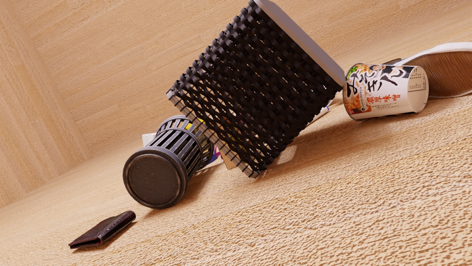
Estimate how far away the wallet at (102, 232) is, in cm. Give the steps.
Opposite edges: (75, 248), (130, 210)
True span ≈ 14.2 cm
Span in the image = √((130 − 75)² + (248 − 210)²) = 67 px
Focal length ≈ 340 px
Distance = focal length × true span ÷ span in the image = 340 × 14.2 ÷ 67 = 72.1 cm
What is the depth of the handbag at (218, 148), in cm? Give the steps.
Opposite edges: (234, 113), (234, 154)
True span ≈ 11.6 cm
Span in the image = 154 − 113 = 41 px
Distance = focal length × true span ÷ span in the image = 340 × 11.6 ÷ 41 = 96.2 cm
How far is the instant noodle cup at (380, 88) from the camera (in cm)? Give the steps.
Opposite edges: (342, 91), (428, 91)
True span ≈ 17.2 cm
Span in the image = 428 − 342 = 86 px
Distance = focal length × true span ÷ span in the image = 340 × 17.2 ÷ 86 = 68.0 cm
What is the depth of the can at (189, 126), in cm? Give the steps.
Opposite edges: (188, 123), (218, 151)
True span ≈ 14.5 cm
Span in the image = √((218 − 188)² + (151 − 123)²) = 41 px
Distance = focal length × true span ÷ span in the image = 340 × 14.5 ÷ 41 = 120.2 cm
